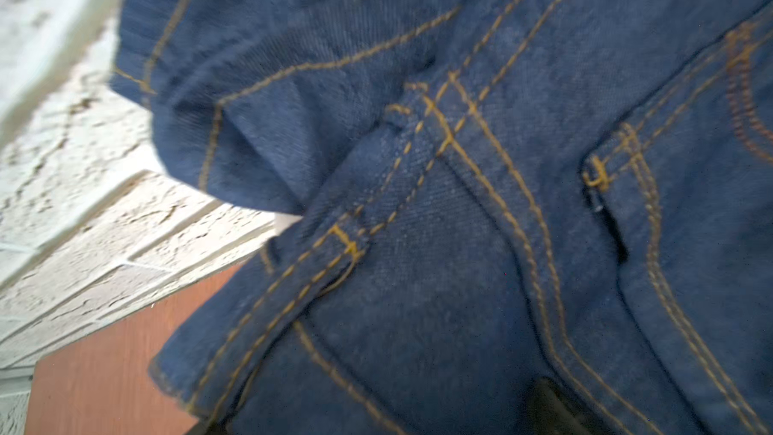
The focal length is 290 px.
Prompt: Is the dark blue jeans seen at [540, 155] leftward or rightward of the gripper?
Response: right

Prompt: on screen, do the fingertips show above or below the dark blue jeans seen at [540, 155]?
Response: below

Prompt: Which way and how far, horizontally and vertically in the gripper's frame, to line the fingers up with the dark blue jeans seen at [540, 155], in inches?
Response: 1.7 inches right, then 2.7 inches up

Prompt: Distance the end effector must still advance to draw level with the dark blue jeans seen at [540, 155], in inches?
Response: 0.8 inches

